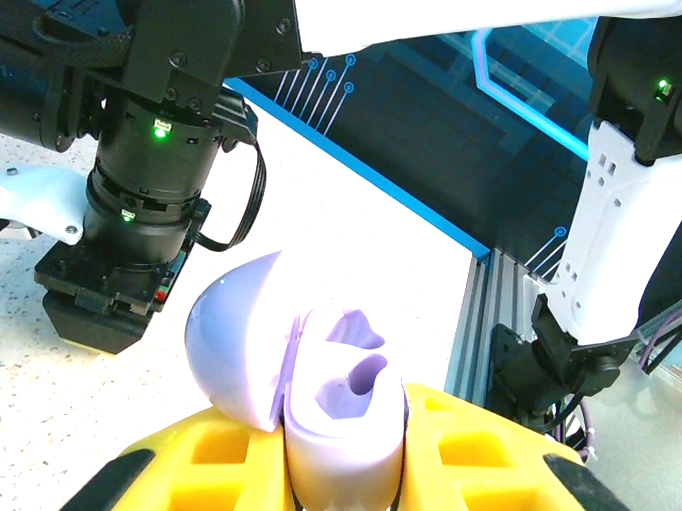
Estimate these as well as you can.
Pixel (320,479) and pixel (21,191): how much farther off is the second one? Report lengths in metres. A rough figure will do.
0.17 meters

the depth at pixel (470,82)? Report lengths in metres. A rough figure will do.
0.63 meters

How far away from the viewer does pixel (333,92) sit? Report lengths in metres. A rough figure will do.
0.71 meters

